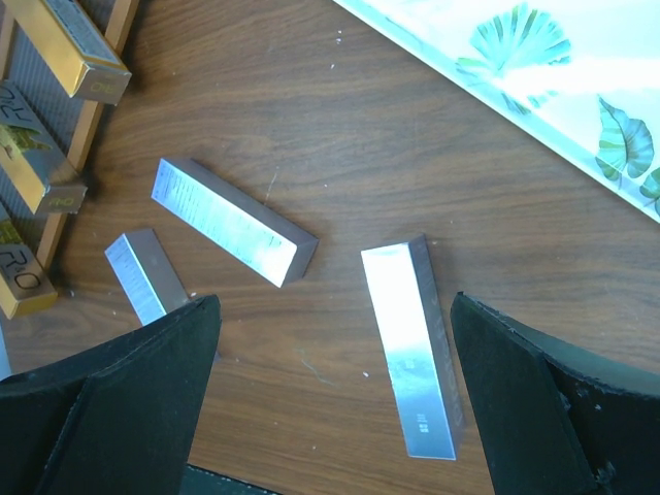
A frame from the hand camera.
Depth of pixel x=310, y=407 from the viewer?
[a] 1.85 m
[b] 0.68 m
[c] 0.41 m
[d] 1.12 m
[c]

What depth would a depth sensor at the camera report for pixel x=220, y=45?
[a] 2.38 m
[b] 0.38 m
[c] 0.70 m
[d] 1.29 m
[b]

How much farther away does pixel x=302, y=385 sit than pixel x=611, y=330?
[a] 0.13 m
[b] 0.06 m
[a]

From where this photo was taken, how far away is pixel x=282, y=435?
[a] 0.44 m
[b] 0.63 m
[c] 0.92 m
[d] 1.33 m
[a]

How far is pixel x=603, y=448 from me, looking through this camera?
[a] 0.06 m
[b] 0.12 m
[a]

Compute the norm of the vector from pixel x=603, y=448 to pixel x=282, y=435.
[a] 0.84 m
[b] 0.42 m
[b]

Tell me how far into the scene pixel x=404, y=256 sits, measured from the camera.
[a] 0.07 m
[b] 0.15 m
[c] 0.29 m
[c]

